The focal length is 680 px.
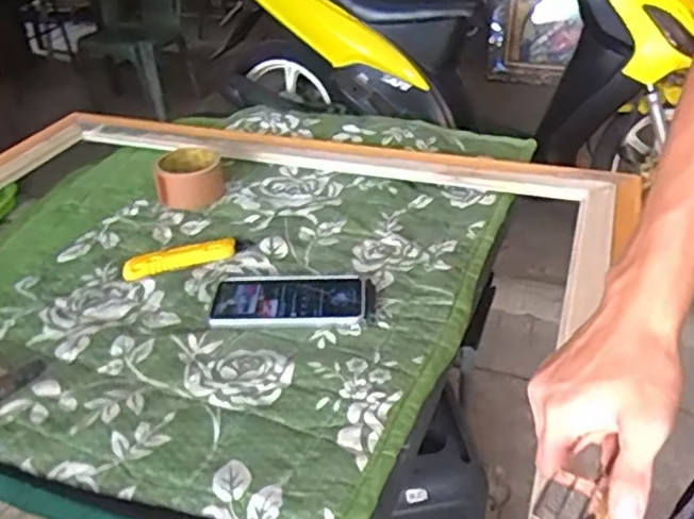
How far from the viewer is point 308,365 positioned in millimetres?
627

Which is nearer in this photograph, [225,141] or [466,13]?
[225,141]

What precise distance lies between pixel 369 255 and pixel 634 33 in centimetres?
143.0

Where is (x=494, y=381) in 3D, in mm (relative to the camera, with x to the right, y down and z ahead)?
(373, 309, 1711)

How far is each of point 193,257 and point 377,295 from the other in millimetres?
228

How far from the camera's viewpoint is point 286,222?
853 millimetres

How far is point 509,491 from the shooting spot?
1.439 meters

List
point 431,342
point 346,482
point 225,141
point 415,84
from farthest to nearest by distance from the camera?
point 415,84, point 225,141, point 431,342, point 346,482

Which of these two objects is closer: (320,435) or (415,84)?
(320,435)

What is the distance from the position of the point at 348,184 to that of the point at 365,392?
1.303ft

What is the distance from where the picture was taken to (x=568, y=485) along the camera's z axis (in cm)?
34.8

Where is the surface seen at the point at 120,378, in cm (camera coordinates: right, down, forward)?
(-21.2, 11.1, 63.5)

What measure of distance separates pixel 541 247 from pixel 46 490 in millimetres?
1700

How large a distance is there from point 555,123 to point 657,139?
0.346 m

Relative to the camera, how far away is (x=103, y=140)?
43.13 inches

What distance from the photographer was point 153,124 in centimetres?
110.5

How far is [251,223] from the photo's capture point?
86.4 cm

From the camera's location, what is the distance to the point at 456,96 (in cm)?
217.6

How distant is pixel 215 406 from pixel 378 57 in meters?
1.845

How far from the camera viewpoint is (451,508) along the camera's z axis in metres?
1.065

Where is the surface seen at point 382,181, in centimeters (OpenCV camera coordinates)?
(4.9, -10.8, 93.4)

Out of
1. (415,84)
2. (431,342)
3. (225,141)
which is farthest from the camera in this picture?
(415,84)
